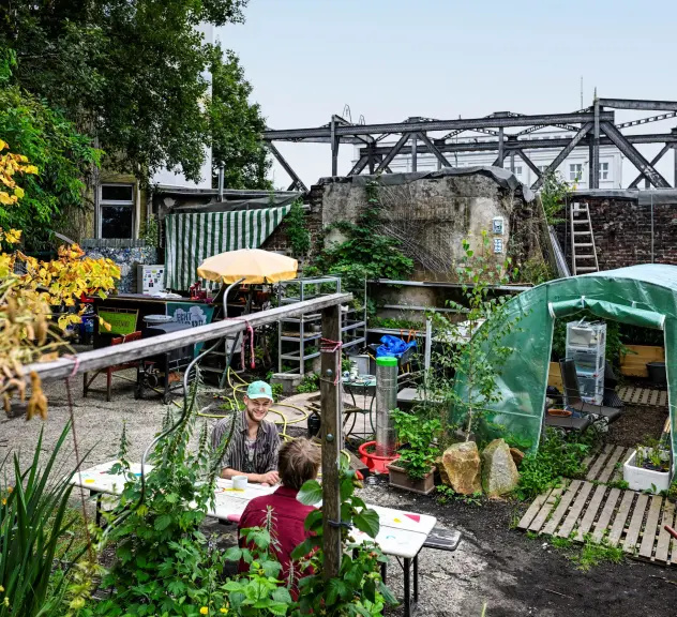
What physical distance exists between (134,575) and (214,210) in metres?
14.1

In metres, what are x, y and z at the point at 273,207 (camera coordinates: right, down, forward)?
(-1.46, -2.28, 15.41)

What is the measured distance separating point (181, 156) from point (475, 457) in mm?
10317

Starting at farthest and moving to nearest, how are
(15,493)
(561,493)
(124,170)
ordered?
(124,170) → (561,493) → (15,493)

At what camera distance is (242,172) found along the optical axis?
86.1 feet

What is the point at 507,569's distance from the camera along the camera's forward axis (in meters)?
5.33

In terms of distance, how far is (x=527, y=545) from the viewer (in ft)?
18.9

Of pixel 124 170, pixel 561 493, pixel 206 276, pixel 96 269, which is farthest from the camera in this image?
pixel 124 170

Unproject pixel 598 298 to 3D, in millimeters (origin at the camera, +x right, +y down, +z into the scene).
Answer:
(2769, -108, 7277)

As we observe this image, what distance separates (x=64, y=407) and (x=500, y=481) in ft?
21.0

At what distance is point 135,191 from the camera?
18.1 metres

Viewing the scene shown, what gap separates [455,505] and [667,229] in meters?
9.87

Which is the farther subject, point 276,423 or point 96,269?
point 276,423

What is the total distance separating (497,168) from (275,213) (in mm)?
4849

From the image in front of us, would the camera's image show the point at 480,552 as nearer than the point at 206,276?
Yes

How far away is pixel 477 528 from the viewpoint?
6062 millimetres

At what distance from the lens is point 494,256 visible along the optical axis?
12.9m

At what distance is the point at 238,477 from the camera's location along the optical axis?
15.8 feet

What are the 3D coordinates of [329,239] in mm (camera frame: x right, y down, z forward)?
(-193, -1468, 14500)

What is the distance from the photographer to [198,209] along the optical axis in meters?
16.8

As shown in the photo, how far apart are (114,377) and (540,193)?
9587 millimetres

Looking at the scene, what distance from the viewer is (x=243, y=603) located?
9.20 feet

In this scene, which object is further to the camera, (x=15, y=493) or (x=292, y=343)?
(x=292, y=343)
